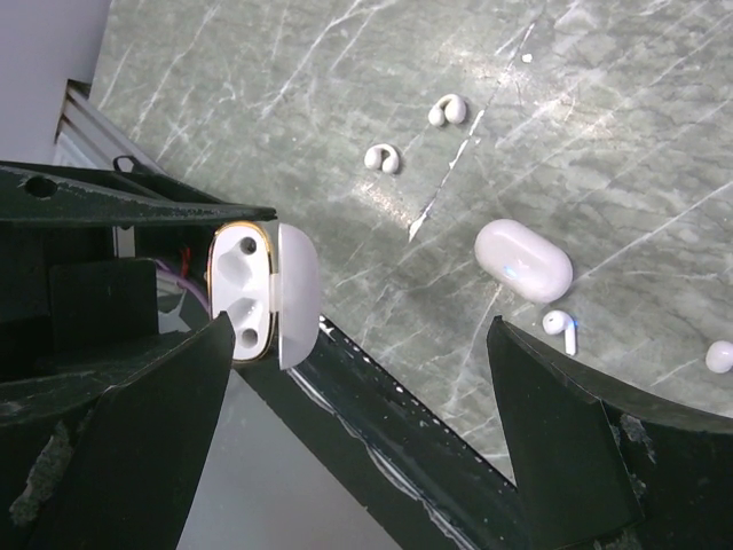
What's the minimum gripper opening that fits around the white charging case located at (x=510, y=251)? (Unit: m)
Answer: 0.037 metres
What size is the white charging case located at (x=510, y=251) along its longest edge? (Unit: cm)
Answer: Maybe 6.6 centimetres.
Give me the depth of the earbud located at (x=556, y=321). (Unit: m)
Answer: 0.292 metres or so.
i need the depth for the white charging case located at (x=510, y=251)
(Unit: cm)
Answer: It's 29.2 centimetres away.
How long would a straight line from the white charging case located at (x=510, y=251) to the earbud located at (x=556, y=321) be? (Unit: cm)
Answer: My estimate is 5.4 centimetres.
